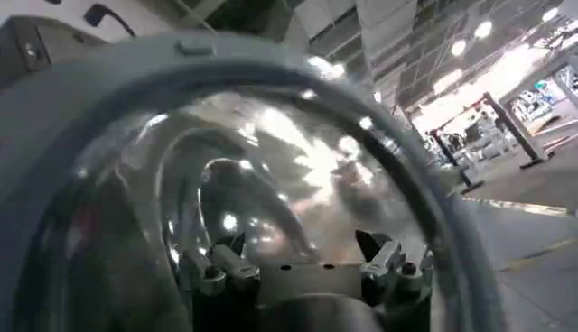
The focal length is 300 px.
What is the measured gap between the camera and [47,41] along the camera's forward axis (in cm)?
42.1

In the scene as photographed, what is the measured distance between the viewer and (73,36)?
462mm

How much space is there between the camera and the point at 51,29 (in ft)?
1.433

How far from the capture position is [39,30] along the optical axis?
0.425m

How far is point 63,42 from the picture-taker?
43.7 cm
